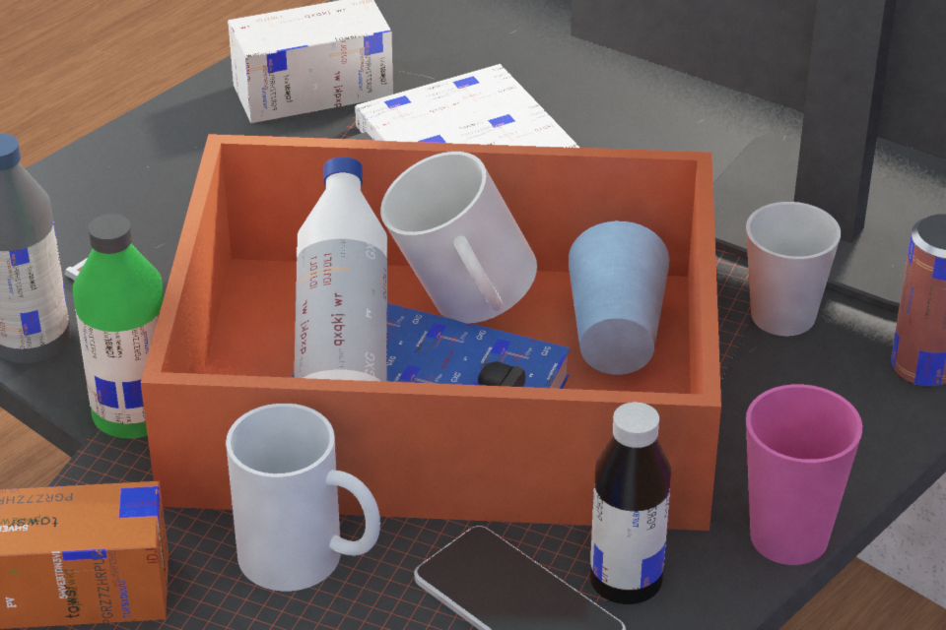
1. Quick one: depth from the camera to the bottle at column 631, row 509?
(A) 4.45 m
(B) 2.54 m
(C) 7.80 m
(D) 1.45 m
(D)
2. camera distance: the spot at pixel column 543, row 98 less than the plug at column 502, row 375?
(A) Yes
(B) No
(B)
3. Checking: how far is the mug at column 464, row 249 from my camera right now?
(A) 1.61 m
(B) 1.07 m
(A)
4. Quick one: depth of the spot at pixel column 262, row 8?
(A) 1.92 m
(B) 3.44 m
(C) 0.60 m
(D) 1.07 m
(B)
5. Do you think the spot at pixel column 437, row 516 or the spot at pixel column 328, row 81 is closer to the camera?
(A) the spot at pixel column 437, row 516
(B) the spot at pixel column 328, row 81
(A)
